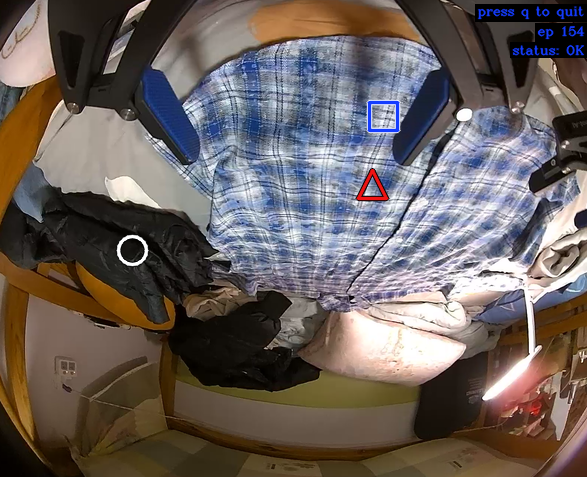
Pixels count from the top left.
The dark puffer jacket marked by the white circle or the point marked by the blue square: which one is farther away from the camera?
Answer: the dark puffer jacket marked by the white circle
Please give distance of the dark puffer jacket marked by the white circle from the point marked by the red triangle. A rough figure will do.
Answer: about 30 cm
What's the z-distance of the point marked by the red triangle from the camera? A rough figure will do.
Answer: about 23 cm
